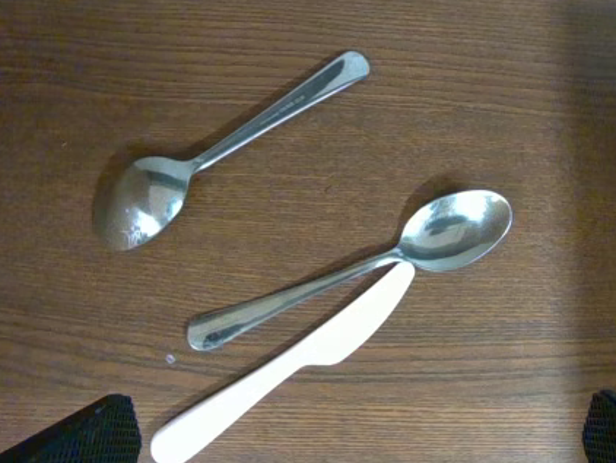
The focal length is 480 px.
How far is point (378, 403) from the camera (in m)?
0.27
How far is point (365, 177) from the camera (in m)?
0.28
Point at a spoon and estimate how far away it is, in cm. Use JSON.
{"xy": [456, 228], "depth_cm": 27.8}
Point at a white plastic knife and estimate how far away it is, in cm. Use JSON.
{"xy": [326, 346], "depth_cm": 27.0}
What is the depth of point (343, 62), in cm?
28.8
